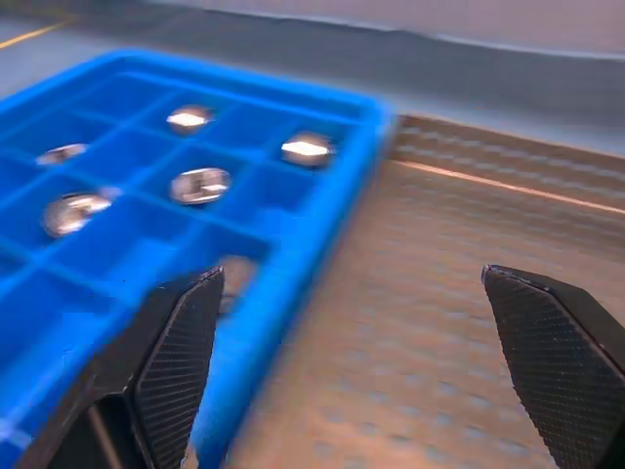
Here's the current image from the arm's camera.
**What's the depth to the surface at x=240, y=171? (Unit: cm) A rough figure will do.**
24 centimeters from the camera.

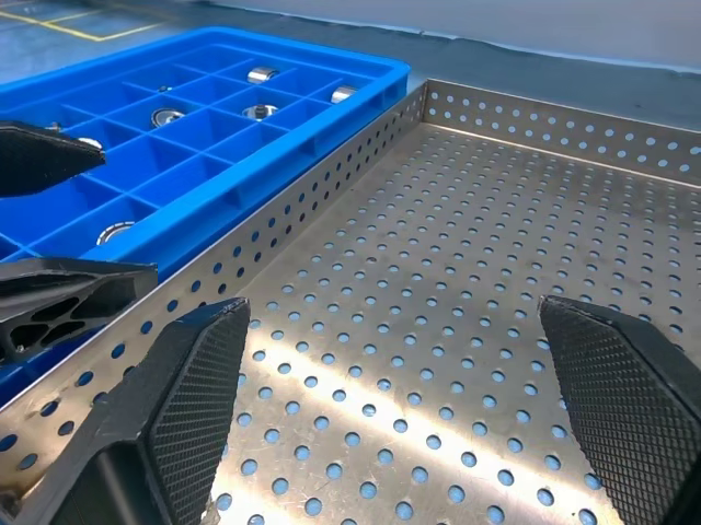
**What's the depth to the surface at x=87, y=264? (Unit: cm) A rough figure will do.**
14 centimeters from the camera.

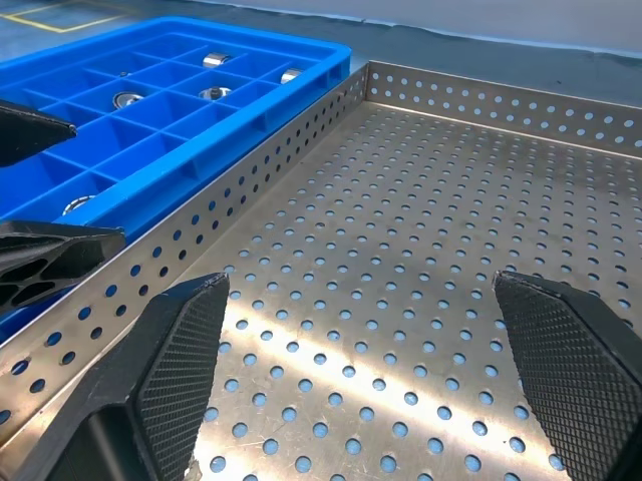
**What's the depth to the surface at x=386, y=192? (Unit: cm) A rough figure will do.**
32 centimeters from the camera.

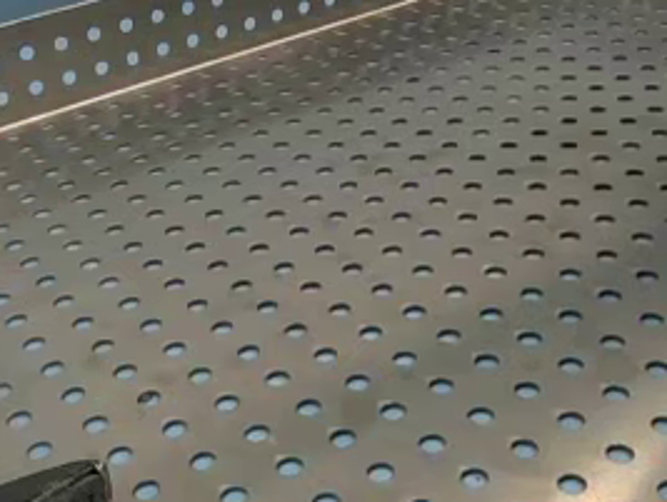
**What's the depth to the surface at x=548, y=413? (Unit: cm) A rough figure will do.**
24 centimeters from the camera.

